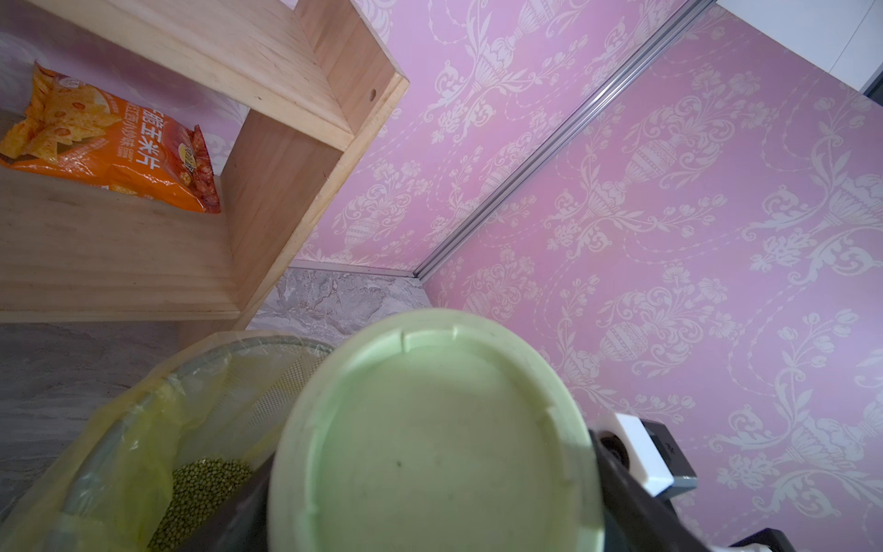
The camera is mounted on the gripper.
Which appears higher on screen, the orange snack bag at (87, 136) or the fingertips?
the orange snack bag at (87, 136)
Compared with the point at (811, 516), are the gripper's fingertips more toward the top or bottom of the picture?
top
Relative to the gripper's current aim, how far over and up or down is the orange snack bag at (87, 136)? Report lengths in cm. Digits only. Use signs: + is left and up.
30.7, 6.4
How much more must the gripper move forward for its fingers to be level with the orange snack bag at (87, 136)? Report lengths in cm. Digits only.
22.9
